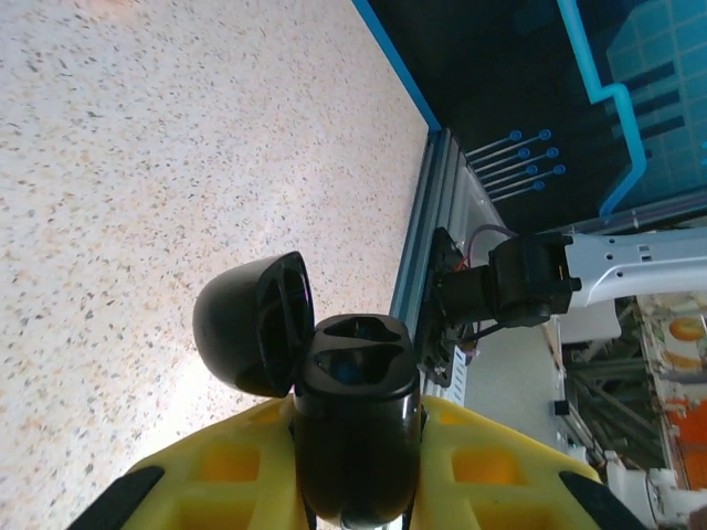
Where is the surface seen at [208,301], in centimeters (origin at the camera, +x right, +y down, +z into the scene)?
(-2.8, 0.7, 8.2)

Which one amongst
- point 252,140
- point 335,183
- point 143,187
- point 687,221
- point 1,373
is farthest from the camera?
point 687,221

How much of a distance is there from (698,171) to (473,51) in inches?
16.16

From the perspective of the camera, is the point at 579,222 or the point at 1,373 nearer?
the point at 1,373

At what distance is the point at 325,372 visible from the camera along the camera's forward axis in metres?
0.074

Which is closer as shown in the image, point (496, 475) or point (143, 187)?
point (496, 475)

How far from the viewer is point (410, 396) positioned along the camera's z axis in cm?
6.9

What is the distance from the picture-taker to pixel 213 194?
0.289 metres

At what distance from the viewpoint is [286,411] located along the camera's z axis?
0.270ft

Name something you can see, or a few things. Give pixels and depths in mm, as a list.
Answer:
- black case [354, 364]: 80 mm

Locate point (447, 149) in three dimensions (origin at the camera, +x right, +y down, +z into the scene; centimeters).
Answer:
(14.7, -17.9, 66.9)

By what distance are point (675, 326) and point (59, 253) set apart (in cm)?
383.5

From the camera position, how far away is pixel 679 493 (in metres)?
0.864

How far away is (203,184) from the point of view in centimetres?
28.4

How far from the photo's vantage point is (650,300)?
3307 millimetres

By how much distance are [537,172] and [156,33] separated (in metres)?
0.626

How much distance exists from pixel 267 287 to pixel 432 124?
0.651 m

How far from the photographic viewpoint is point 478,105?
2.139ft
